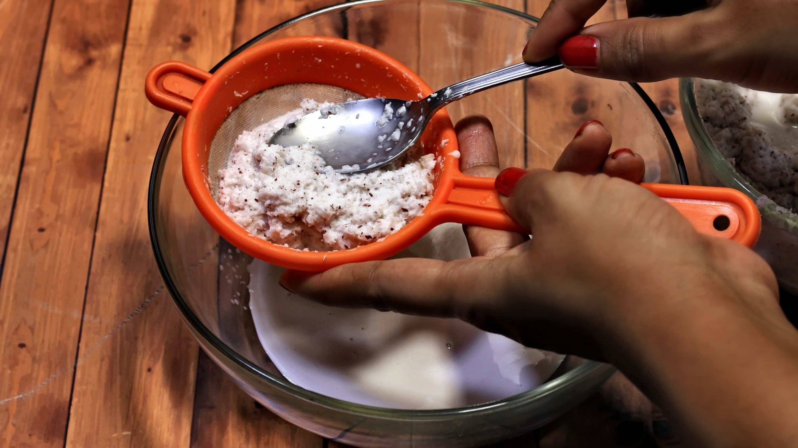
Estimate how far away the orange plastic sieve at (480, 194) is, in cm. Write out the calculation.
Opposite edges: (213, 229), (748, 198)
True span ≈ 21.4 cm
Span in the image = √((748 − 213)² + (229 − 198)²) = 536 px
Focal length ≈ 1280 px
Depth = focal length × true span / span in the image = 1280 × 21.4 / 536 = 51.1 cm
